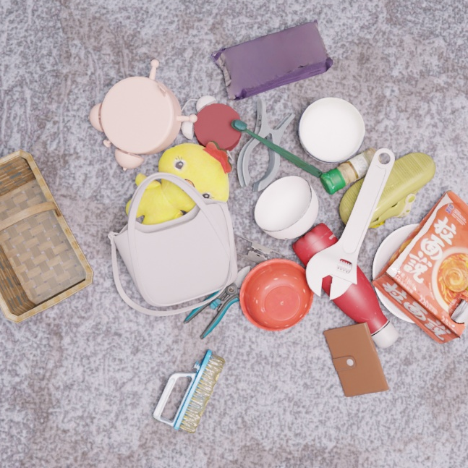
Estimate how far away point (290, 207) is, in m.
1.112
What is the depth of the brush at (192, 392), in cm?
110.3
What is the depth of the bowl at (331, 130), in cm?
118.2
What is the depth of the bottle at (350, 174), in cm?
118.6
